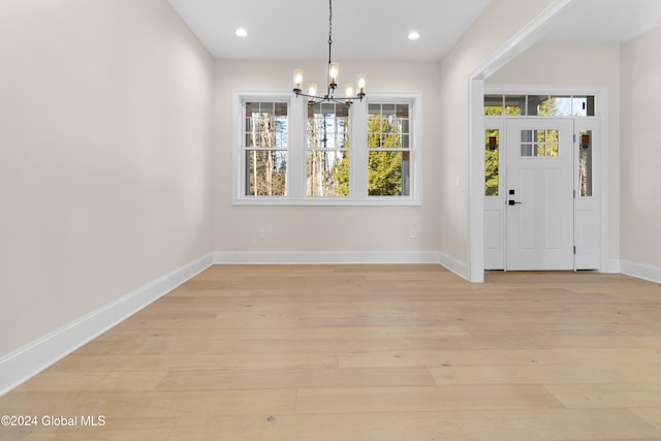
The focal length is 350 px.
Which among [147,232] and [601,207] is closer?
[147,232]

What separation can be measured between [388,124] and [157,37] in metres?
3.26

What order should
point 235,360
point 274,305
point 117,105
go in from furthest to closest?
1. point 274,305
2. point 117,105
3. point 235,360

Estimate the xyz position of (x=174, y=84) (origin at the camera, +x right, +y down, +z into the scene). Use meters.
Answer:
(-1.65, -1.43, 3.66)

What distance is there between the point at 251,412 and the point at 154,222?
2.32 m

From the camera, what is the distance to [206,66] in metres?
4.70

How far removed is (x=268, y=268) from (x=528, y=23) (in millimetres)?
3960

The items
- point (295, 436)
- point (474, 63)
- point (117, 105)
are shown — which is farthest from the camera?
point (474, 63)

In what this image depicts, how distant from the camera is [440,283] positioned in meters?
3.94

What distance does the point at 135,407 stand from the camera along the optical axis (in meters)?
1.51

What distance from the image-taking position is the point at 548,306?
3080 mm

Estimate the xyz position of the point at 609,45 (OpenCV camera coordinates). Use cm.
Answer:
(370, -231, 460)

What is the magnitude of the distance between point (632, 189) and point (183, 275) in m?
5.63

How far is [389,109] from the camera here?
5348 millimetres

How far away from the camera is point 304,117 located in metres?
5.22

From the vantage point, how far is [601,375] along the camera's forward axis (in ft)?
5.94

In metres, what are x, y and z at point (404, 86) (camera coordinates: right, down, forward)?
(1.10, -1.99, 5.16)

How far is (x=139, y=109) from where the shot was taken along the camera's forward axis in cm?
295

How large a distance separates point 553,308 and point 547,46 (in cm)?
361

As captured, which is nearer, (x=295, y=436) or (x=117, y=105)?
(x=295, y=436)

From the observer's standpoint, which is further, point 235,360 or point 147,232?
point 147,232

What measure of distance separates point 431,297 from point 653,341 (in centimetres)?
156

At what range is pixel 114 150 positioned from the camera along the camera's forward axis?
8.44 feet
